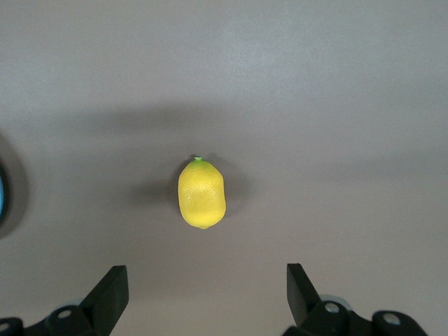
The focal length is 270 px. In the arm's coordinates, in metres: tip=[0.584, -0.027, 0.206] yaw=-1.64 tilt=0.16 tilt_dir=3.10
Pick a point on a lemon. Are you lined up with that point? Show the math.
Lemon: at (201, 182)
Going straight down, the gripper lands at: (214, 182)
Error right in the image: about -0.015 m
Error up in the image: about 0.001 m
Image right, in the arm's axes = (cos(yaw), sin(yaw)) = (cos(-1.64), sin(-1.64)) = (-0.069, -0.998)
Image up, in the arm's axes = (-sin(yaw), cos(yaw)) = (0.998, -0.069)
Move = error right * image right + error up * image up = -0.015 * (-0.069, -0.998) + 0.001 * (0.998, -0.069) = (0.002, 0.015) m
New position = tip + move = (0.584, -0.027) + (0.002, 0.015) = (0.586, -0.012) m
Length of the move = sqrt(0.002^2 + 0.015^2) = 0.015 m
Lined up (within 0.02 m)? 0.015 < 0.02, so yes
